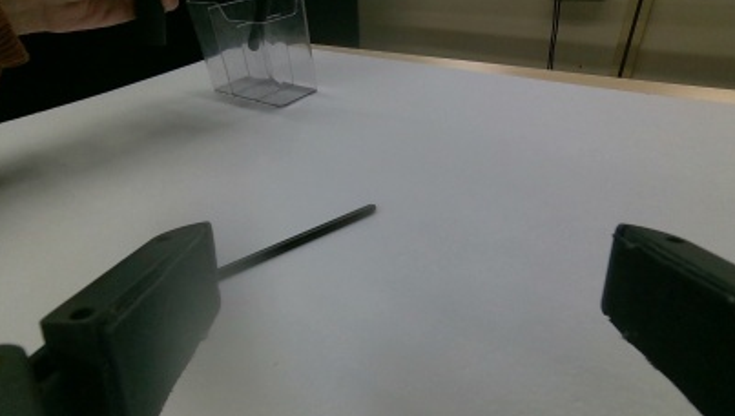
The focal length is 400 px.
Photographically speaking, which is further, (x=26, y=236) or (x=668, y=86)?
(x=668, y=86)

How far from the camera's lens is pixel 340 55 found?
1.848 ft

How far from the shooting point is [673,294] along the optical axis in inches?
2.87

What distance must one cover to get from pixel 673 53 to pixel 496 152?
1.298 metres

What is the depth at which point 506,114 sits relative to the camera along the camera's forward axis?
361mm

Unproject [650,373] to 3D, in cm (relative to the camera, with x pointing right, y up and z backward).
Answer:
(11.1, -6.5, -15.3)

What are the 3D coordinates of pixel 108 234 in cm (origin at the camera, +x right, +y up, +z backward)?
(-17.3, -1.8, -26.6)

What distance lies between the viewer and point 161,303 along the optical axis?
64mm

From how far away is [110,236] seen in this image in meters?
0.264

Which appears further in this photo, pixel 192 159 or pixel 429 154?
pixel 192 159

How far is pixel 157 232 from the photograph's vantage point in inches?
10.24

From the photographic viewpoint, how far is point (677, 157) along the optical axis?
0.905ft

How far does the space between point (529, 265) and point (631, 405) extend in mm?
77

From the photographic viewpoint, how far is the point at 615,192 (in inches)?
9.87

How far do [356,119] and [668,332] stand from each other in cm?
33.2

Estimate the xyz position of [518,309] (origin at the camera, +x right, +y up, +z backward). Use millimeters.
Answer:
(71, -48, -185)

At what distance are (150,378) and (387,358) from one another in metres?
0.124

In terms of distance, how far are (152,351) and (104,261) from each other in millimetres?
221

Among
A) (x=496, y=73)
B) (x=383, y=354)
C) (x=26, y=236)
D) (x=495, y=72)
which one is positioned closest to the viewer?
(x=383, y=354)

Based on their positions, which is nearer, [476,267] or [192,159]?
[476,267]

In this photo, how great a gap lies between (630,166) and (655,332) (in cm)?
23.8

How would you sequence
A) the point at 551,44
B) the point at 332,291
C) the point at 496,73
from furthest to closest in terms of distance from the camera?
the point at 551,44 → the point at 496,73 → the point at 332,291

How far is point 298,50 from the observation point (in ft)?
1.367
